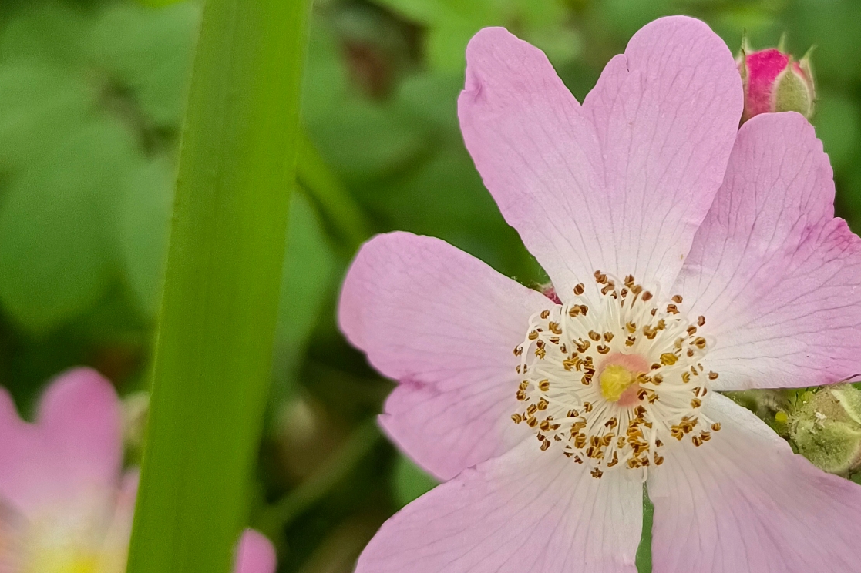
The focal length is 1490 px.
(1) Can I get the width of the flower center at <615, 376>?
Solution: ~0.012 meters.
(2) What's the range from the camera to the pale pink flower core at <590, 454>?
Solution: ~0.091 meters.
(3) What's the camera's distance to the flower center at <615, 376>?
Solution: ~0.091 meters.
